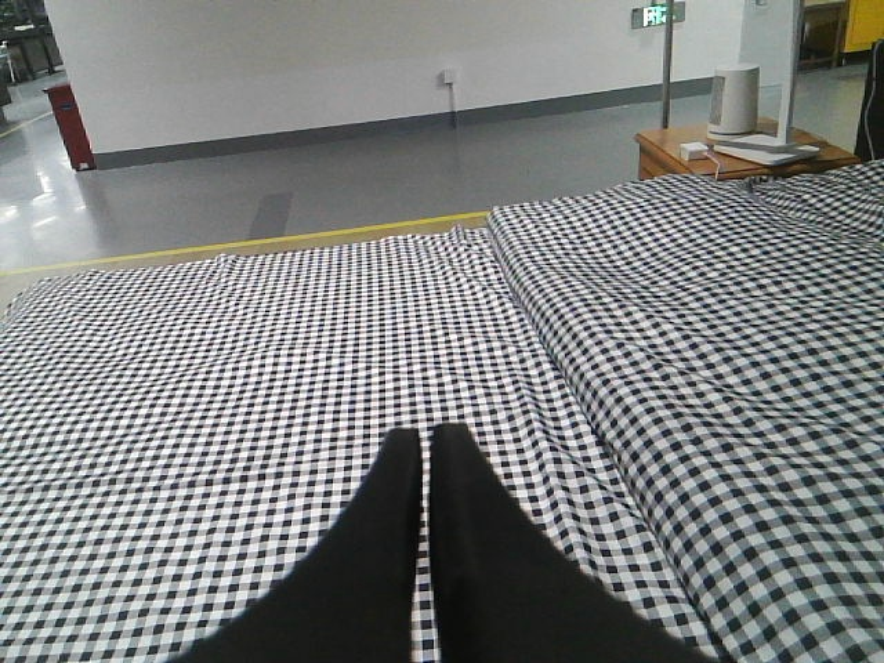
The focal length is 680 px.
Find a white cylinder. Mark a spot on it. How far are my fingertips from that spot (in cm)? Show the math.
Where the fingertips would meet: pixel (428, 472), depth: about 12.0 cm
White cylinder: pixel (735, 83), depth: about 183.3 cm
Forward = object depth - fingertip depth = 183.3 - 12.0 = 171.3 cm
Right of the fingertips: about 82.0 cm
Down from the fingertips: about -61.2 cm
Distance = sqrt(forward^2 + right^2 + down^2) = sqrt(171.3^2 + 82.0^2 + (-61.2)^2) = 199.5 cm
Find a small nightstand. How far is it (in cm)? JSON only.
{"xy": [658, 144], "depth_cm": 194.7}
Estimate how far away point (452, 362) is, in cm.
100.8
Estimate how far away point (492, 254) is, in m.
1.359
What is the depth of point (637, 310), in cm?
94.2
